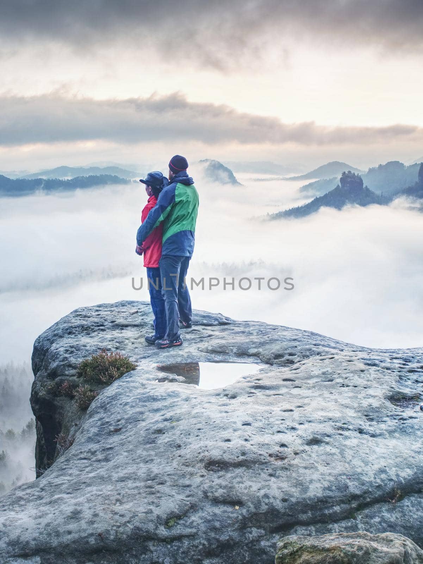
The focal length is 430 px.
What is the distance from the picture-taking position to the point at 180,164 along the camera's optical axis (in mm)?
12789

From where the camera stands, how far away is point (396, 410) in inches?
315

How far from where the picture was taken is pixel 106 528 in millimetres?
5375

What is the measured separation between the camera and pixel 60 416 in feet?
39.2

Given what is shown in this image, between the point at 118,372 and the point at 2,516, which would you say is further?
the point at 118,372

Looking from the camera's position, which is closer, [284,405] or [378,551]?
[378,551]

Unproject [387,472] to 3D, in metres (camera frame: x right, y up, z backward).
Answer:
(2.49, -2.68, -6.12)

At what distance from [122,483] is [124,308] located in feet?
40.2

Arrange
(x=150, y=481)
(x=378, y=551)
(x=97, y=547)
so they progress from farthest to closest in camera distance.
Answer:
(x=150, y=481) → (x=97, y=547) → (x=378, y=551)

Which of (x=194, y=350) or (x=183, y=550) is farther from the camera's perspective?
(x=194, y=350)

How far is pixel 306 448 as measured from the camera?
664 centimetres

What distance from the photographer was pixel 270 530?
5.45 metres

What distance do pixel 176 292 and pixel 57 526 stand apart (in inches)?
338

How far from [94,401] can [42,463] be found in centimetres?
464

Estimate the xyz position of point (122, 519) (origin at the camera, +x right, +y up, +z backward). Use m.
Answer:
(-1.12, -2.99, -5.48)

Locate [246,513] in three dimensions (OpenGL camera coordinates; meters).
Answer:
(0.45, -2.97, -5.57)

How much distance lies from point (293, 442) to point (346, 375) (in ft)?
11.2

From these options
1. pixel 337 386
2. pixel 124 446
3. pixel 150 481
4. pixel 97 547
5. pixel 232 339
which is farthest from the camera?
pixel 232 339

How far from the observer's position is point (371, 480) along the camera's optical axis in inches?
235

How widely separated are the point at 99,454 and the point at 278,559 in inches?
172

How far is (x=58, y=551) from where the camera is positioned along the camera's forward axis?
17.1ft

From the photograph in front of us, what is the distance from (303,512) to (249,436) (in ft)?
5.20

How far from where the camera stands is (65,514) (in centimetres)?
566
